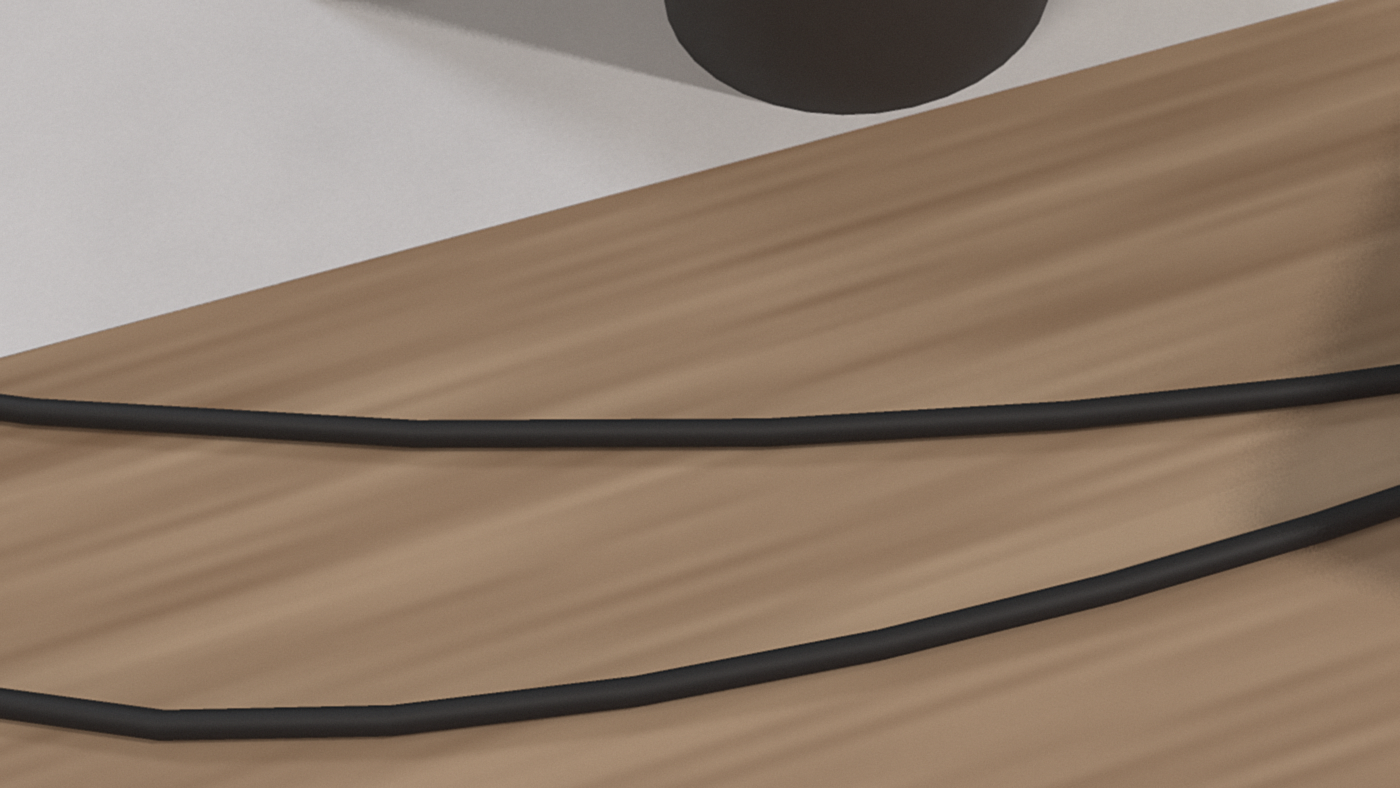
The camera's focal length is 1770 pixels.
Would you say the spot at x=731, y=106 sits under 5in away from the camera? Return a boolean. False
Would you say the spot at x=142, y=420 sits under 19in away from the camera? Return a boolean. True
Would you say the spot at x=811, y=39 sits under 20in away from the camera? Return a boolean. True
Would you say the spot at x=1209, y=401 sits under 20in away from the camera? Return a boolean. True
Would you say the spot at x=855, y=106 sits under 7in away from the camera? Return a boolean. False
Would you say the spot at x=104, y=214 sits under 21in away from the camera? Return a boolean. True
